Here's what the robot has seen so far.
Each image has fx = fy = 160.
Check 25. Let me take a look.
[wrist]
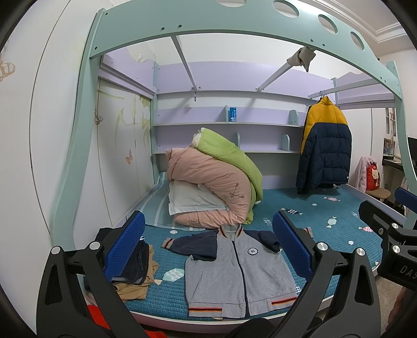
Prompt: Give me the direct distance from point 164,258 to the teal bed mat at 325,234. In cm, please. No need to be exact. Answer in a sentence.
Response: It's about 88 cm.

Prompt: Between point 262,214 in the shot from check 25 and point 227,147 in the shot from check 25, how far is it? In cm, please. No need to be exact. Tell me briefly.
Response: Best guess: 51 cm.

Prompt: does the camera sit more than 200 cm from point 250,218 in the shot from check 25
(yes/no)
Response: no

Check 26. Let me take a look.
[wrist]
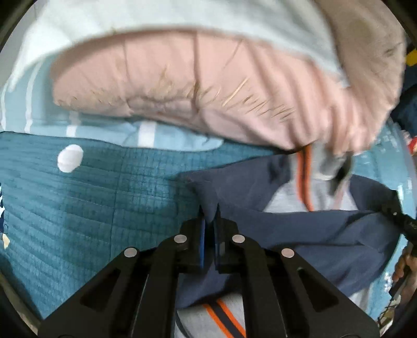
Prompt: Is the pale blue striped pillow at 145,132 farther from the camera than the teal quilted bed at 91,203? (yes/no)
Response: yes

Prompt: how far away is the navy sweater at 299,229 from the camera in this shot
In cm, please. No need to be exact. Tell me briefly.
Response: Maybe 14 cm.

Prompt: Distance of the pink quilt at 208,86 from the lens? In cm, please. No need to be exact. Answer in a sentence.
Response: That's 11 cm.

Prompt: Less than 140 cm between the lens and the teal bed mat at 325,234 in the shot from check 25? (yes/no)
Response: yes

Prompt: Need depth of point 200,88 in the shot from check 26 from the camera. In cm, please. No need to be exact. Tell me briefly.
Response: 11 cm, roughly.

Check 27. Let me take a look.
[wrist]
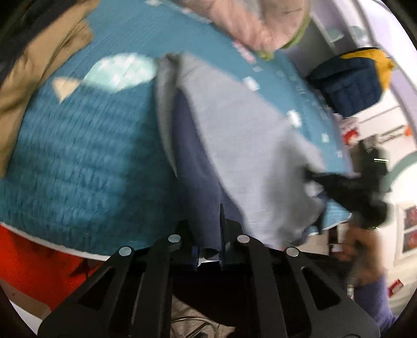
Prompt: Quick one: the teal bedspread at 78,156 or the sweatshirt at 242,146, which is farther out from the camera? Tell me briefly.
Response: The sweatshirt, by depth.

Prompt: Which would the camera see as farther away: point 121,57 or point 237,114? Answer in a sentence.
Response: Point 237,114 sits farther back.

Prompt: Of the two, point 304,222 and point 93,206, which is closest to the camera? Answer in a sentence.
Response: Point 93,206 is closer.

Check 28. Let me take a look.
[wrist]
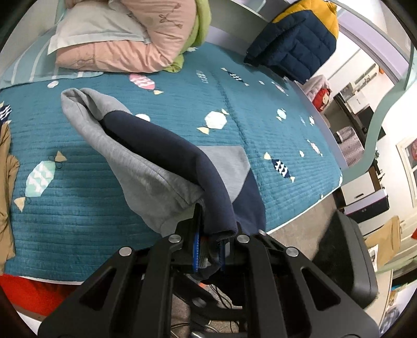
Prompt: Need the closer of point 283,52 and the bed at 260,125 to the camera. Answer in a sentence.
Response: I'd say the bed at 260,125.

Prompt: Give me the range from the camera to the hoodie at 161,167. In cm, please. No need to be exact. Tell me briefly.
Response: Estimated at 12 cm.

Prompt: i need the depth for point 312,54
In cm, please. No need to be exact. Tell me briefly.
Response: 72 cm or so.

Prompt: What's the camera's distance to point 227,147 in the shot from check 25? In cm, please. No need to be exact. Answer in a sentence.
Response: The depth is 101 cm.

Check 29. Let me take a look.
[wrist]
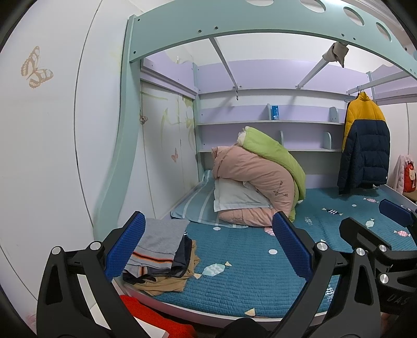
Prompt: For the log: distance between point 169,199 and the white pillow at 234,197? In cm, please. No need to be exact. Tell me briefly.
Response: Looks like 41 cm.

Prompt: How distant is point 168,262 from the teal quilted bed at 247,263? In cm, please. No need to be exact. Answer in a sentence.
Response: I'd say 35 cm.

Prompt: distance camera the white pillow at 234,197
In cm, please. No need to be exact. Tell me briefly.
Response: Roughly 88 cm.

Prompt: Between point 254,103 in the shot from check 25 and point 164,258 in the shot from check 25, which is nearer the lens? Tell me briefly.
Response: Should be point 164,258 in the shot from check 25.

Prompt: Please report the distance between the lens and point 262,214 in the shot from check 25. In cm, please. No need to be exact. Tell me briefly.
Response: Looks like 100 cm.

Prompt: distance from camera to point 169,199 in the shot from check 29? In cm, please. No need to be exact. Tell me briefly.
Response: Approximately 98 cm.

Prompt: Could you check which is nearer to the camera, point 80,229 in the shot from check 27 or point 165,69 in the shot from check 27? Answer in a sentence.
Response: That would be point 80,229 in the shot from check 27.

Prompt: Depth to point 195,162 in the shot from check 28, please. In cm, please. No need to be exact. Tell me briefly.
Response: 11 cm, roughly.

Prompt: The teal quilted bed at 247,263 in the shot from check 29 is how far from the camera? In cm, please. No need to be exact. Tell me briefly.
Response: Somewhere near 58 cm.

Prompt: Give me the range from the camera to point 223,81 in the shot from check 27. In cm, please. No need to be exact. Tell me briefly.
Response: 22 cm.

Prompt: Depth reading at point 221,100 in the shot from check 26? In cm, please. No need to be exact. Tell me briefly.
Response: About 12 cm.

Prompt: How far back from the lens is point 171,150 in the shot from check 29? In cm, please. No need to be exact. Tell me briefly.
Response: 101 cm, roughly.

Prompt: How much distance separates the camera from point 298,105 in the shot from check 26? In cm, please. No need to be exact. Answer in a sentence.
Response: I'd say 12 cm.

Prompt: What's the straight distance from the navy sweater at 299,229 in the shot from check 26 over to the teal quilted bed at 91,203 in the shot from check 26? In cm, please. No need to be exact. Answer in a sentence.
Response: It comes to 21 cm.

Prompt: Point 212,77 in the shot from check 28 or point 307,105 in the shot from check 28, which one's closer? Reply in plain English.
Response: Point 212,77 in the shot from check 28, by the look of it.

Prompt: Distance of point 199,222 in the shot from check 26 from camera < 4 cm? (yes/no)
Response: no

